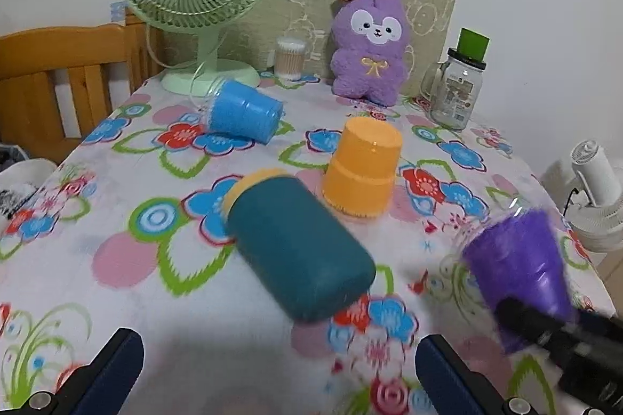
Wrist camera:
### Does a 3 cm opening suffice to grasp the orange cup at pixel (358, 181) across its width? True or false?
False.

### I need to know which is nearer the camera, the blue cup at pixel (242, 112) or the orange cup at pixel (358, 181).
The orange cup.

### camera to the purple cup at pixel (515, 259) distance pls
14.6 cm.

